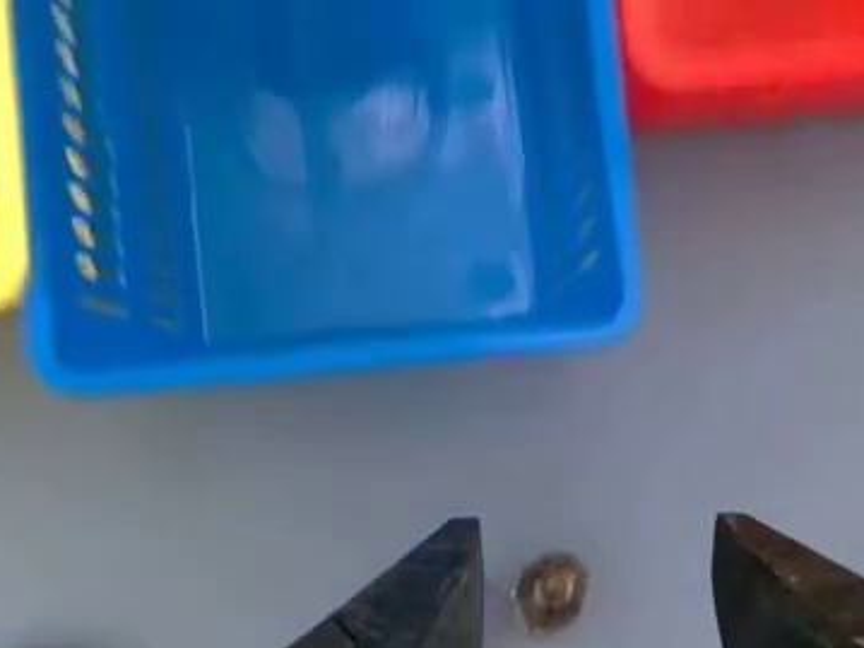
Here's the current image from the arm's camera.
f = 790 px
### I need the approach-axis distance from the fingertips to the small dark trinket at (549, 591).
0.071 m

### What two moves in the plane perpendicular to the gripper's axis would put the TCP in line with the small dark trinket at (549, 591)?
left by 0.003 m, down by 0.048 m

